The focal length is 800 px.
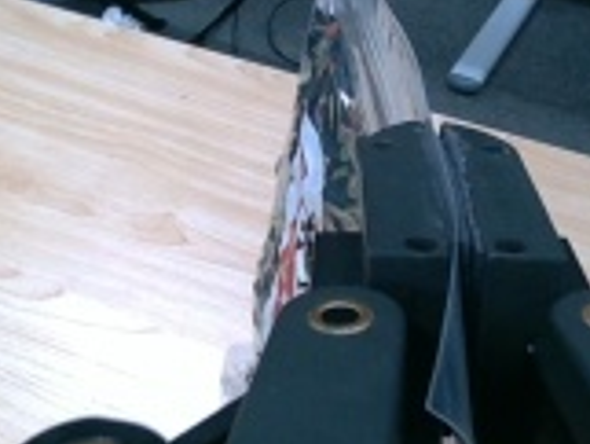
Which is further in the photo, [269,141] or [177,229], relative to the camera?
[269,141]

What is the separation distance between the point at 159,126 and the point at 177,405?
0.723ft

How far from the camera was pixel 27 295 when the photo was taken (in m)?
0.48

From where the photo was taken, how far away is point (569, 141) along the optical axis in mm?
1436

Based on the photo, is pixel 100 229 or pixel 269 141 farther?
pixel 269 141

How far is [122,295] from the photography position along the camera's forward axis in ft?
1.55

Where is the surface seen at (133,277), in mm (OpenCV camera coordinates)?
(-93, 32, 481)

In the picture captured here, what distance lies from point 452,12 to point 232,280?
1388mm

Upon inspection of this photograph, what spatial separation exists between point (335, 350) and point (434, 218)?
2.4 centimetres

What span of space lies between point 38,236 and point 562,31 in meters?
1.43

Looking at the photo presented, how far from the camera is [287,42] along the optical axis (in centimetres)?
166.1

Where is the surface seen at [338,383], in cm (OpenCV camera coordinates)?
(0.4, 1.3, 6.6)

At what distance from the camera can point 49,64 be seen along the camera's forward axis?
0.62 metres

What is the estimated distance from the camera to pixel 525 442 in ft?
0.28

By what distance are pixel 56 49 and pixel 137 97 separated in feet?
0.31

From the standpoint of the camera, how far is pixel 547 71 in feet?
5.15

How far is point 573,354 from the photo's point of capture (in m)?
0.07

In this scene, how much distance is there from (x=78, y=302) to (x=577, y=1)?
1.57 meters

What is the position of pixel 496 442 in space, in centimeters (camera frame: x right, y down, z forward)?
(2.2, 2.3, 8.5)

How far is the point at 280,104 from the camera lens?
0.58 m
